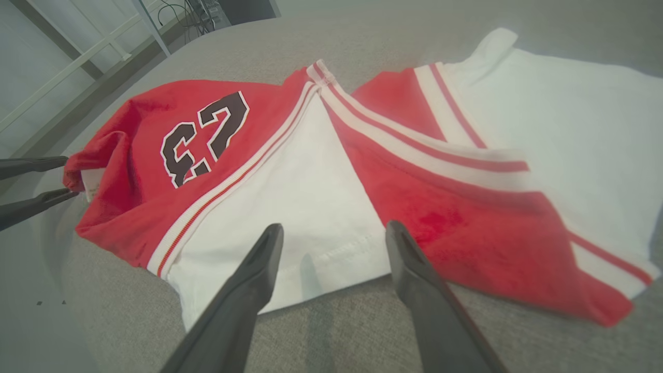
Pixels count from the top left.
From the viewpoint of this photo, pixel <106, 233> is 6.6 inches away.
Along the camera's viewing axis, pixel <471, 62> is 6.5 inches out.
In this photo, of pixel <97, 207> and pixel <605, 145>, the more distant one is pixel <97, 207>.
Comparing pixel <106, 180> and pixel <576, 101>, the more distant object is pixel <106, 180>.
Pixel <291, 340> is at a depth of 4.7 inches.
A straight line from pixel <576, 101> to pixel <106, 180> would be 13.0 inches long.
